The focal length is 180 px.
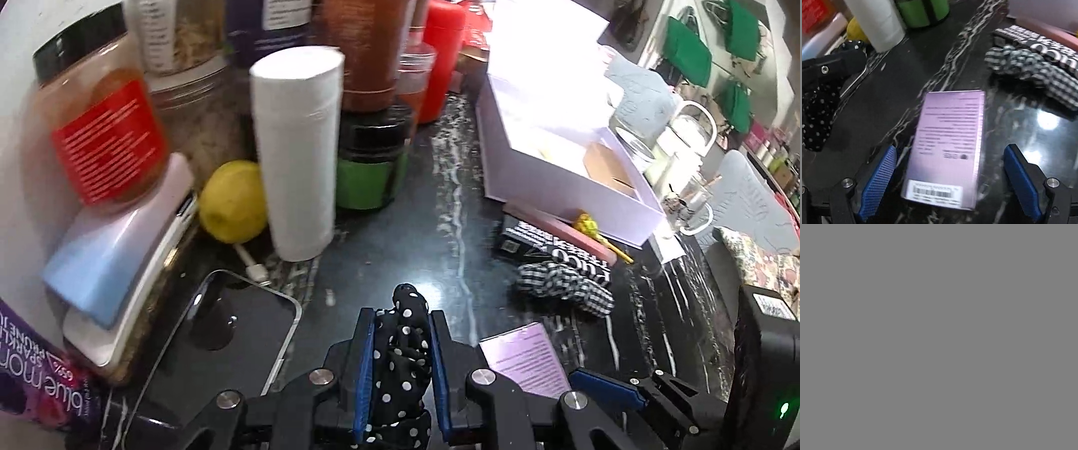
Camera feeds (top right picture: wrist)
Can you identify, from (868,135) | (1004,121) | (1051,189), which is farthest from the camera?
(868,135)

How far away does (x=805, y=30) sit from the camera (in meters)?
0.204

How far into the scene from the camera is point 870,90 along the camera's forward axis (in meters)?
0.203

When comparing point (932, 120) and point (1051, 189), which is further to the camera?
point (932, 120)

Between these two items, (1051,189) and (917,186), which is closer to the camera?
(1051,189)

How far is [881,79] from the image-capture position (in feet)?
0.680

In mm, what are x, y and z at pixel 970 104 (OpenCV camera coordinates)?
(23, -6, 136)

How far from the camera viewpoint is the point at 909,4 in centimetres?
20.5

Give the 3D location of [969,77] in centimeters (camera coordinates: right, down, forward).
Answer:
(2.9, -3.3, 17.0)

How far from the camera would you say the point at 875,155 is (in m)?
0.155

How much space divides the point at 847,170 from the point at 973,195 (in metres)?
0.124

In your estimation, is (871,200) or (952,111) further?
(952,111)

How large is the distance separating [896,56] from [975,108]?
141mm

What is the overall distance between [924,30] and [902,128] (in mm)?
151

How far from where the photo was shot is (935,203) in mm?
106

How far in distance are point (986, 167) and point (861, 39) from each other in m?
0.240

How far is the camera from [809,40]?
0.698ft

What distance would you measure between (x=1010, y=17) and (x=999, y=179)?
7.80 inches

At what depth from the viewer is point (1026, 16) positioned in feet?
0.600

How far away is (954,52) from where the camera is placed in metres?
0.195

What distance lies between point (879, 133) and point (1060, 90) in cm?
16.3

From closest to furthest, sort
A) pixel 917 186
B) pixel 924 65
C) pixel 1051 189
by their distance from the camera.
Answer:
pixel 1051 189 → pixel 917 186 → pixel 924 65

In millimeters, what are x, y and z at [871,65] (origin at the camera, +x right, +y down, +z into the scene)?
(-95, -62, 230)
